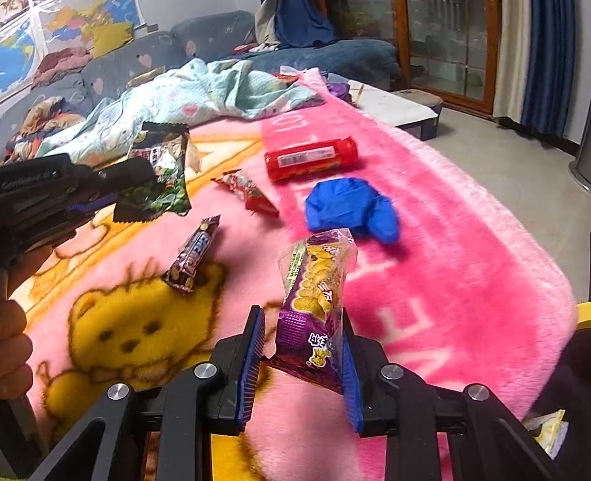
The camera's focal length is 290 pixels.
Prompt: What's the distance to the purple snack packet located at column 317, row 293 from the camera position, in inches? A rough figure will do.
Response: The purple snack packet located at column 317, row 293 is at a depth of 4 in.

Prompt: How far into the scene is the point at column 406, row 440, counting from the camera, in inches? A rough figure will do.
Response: The estimated depth of the point at column 406, row 440 from the camera is 2 in.

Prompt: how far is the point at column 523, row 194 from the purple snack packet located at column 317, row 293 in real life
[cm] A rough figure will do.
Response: The 3D distance between the purple snack packet located at column 317, row 293 and the point at column 523, row 194 comes to 146 cm.

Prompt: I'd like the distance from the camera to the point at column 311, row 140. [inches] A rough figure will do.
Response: The depth of the point at column 311, row 140 is 14 in.

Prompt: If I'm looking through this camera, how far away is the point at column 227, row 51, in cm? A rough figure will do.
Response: The range from the camera to the point at column 227, row 51 is 240 cm.

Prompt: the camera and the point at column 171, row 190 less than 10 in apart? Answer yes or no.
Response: yes

